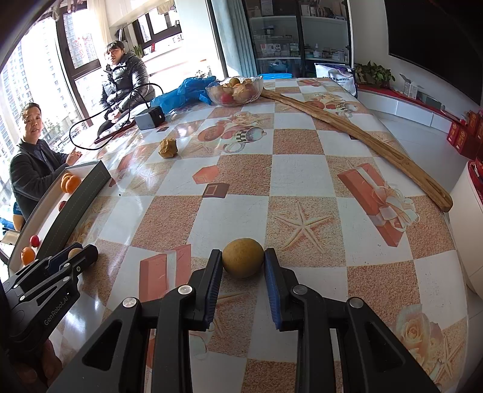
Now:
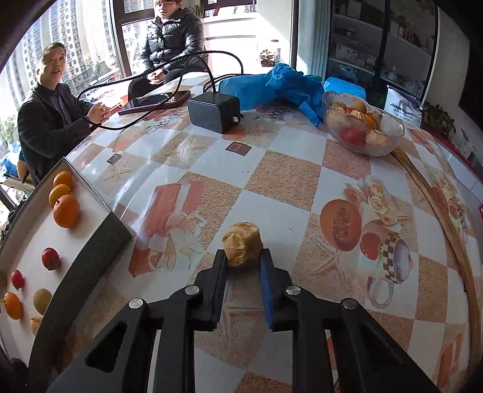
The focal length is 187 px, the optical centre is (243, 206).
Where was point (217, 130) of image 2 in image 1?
[152, 126]
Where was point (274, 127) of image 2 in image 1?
[183, 114]
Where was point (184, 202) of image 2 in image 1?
[135, 156]
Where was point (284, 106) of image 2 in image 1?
[193, 103]
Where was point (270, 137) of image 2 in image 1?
[180, 119]
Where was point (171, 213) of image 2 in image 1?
[129, 162]
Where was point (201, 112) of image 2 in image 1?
[142, 120]
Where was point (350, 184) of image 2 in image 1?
[222, 119]
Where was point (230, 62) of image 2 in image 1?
hidden
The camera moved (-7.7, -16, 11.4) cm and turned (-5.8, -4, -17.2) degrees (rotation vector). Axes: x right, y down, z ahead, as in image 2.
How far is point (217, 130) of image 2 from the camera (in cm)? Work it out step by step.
Same point in image 1: (152, 126)
Lens distortion: too large to triangulate
Estimated depth ≈ 22.4 cm
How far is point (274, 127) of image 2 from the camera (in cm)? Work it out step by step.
Same point in image 1: (183, 114)
Lens distortion: too large to triangulate
Estimated depth ≈ 23.4 cm
